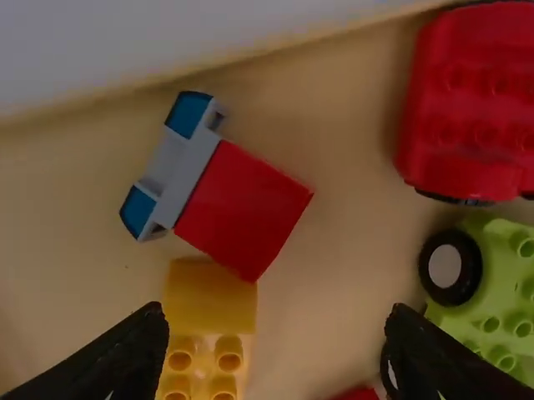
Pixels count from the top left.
**Question:** Measure the width of the red block near (244, 208) from the image.
**Answer:** 3.2 centimetres

**Question:** How far is the yellow studded block near (210, 304) to the red block near (244, 208)?
**Answer:** 4.0 centimetres

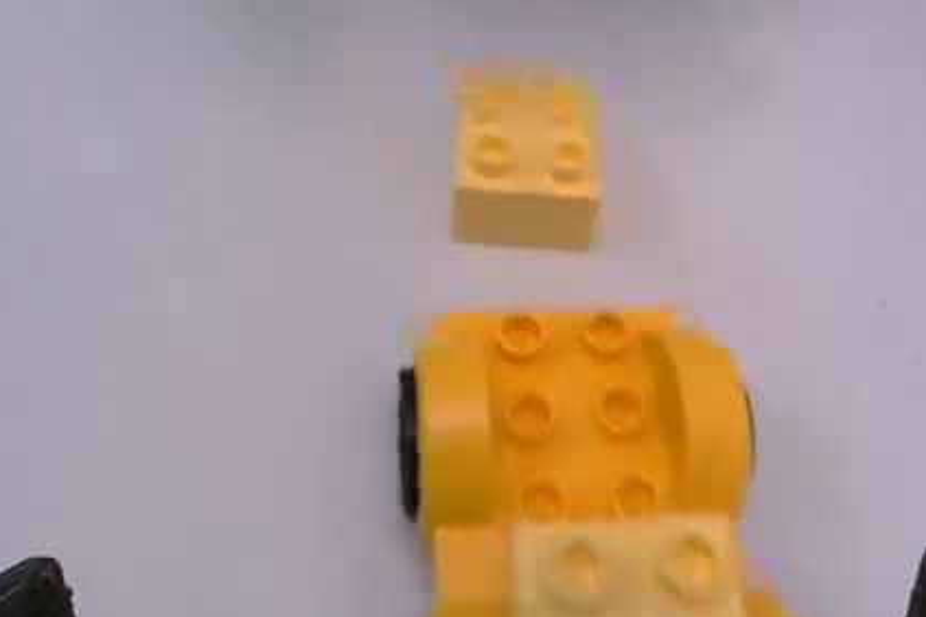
**Question:** Measure the width of the block near (530, 130) from the image.
**Answer:** 3.2 centimetres

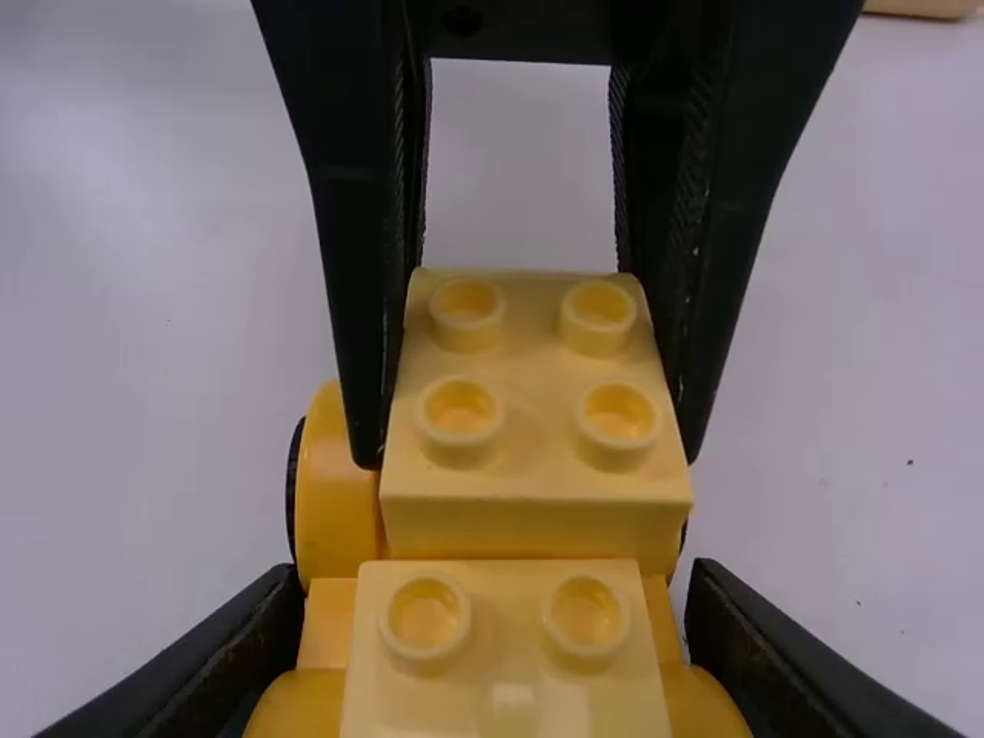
**Question:** Measure the width of the yellow block near (534, 446) from the image.
**Answer:** 3.5 centimetres

